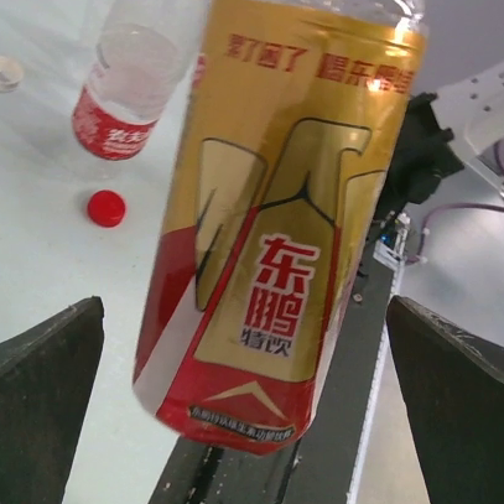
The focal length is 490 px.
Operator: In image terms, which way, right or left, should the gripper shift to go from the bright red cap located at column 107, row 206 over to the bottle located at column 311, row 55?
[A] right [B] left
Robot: [A]
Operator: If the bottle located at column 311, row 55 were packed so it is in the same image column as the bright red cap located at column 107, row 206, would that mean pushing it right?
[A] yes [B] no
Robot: [B]
